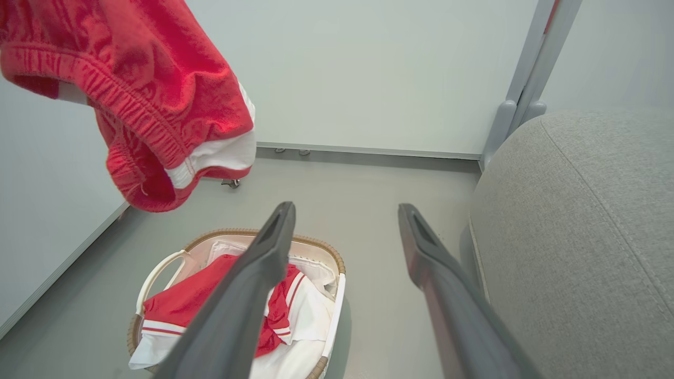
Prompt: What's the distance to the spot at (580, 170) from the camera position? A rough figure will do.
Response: The depth is 28 centimetres.

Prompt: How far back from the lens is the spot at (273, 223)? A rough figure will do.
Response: 9 centimetres from the camera.

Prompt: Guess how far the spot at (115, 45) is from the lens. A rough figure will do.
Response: Estimated at 13 centimetres.

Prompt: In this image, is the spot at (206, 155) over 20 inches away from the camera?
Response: nope

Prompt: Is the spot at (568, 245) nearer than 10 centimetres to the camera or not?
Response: nope

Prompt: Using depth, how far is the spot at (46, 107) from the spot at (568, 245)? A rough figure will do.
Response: Straight line: 86 centimetres.

